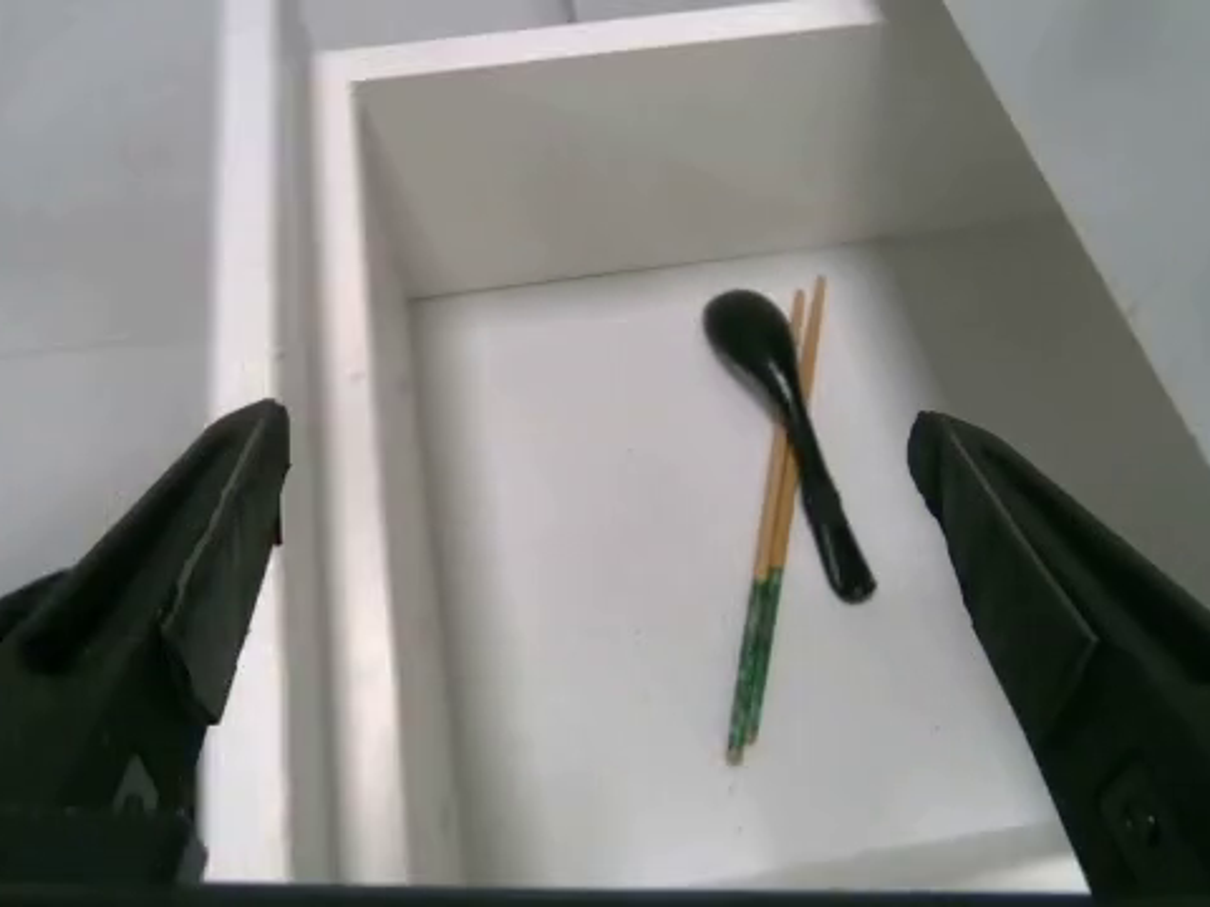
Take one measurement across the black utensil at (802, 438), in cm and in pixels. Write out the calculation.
Physical span ≈ 15.4 cm
Endpoints: (730, 293), (874, 584)
Span in the image = √((874 − 730)² + (584 − 293)²) = 325 px
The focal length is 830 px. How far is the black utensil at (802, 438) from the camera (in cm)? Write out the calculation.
Depth = focal length × physical span / span in the image = 830 × 15.4 / 325 = 39.3 cm
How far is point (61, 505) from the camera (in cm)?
81.6
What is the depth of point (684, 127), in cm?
35.5
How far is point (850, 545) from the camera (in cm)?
36.0
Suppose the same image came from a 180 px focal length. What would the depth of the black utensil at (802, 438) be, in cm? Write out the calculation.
Depth = focal length × physical span / span in the image = 180 × 15.4 / 325 = 8.5 cm
